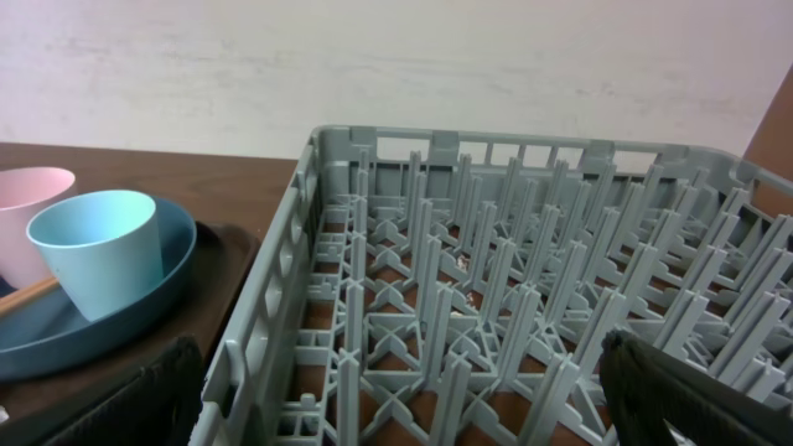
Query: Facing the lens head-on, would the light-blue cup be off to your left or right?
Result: Right.
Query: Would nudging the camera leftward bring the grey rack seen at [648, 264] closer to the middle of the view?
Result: No.
